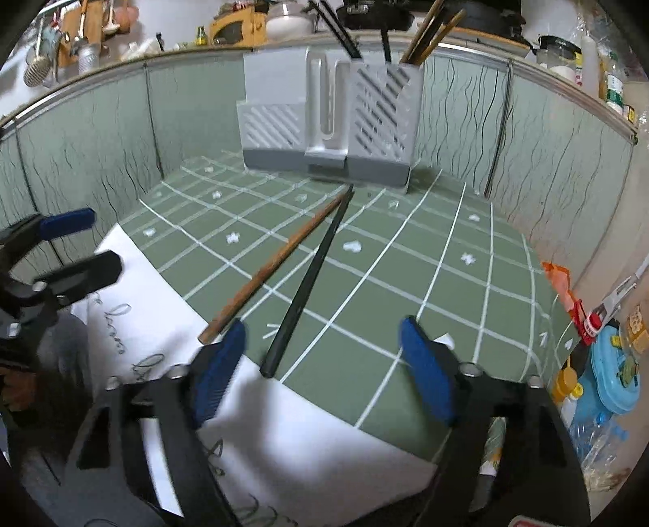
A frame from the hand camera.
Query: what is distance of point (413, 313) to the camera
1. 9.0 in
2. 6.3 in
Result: 2
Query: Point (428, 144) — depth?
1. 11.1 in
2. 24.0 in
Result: 2
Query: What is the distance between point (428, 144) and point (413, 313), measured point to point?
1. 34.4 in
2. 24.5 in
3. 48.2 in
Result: 2
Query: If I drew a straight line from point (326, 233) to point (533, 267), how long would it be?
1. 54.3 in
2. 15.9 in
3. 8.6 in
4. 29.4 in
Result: 3
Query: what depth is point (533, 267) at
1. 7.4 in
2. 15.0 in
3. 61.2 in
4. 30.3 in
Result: 1
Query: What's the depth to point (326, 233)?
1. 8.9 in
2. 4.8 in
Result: 1
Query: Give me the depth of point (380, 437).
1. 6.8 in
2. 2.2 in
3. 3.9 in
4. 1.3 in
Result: 3
